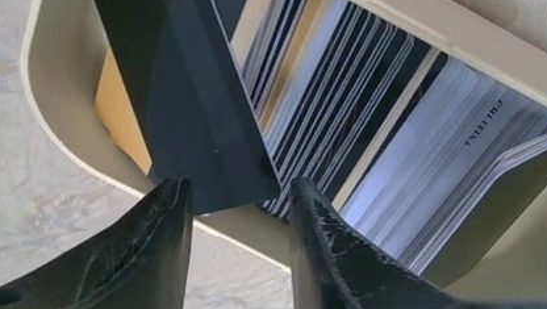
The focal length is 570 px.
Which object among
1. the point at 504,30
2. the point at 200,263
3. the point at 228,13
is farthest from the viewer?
the point at 200,263

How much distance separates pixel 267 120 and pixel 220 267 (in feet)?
0.408

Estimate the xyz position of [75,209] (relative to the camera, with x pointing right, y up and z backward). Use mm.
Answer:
(-95, -26, -275)

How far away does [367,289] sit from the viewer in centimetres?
7.9

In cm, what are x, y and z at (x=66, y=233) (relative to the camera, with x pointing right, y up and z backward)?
(-10.4, -3.9, -28.7)

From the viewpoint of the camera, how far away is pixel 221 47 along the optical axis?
0.154 meters

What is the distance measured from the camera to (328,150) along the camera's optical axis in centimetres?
17.8

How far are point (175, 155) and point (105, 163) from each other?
1.23 inches

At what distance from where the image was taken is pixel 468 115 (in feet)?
0.525

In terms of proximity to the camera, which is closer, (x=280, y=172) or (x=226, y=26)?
(x=226, y=26)

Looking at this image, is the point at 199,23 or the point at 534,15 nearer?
the point at 199,23

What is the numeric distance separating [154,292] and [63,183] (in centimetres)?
17.2

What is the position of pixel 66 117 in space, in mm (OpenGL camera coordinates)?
(-70, 13, -190)

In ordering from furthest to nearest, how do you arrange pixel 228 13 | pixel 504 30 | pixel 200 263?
pixel 200 263 > pixel 504 30 > pixel 228 13

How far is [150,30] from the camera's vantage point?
0.162 meters

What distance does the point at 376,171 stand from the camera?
0.178 m

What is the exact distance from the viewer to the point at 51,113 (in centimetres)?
18.6

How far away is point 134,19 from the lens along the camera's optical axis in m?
0.164

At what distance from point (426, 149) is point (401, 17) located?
0.045 metres

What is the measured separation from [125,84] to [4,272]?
19.6 centimetres

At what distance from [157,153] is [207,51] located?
1.68 inches

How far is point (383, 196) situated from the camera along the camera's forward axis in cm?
18.3

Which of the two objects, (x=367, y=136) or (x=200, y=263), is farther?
(x=200, y=263)
